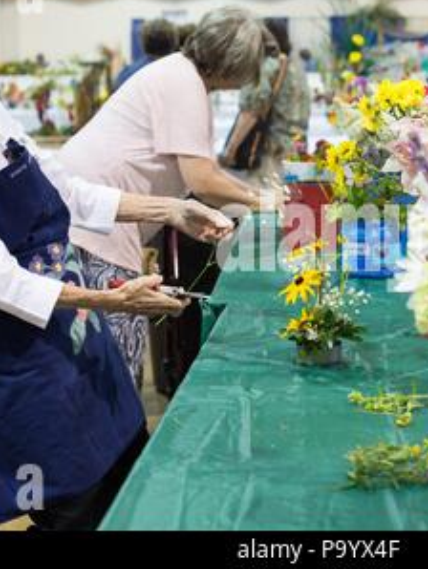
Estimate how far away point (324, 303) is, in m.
2.91
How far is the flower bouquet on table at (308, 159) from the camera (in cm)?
507.0
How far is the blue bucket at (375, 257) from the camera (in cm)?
377.9
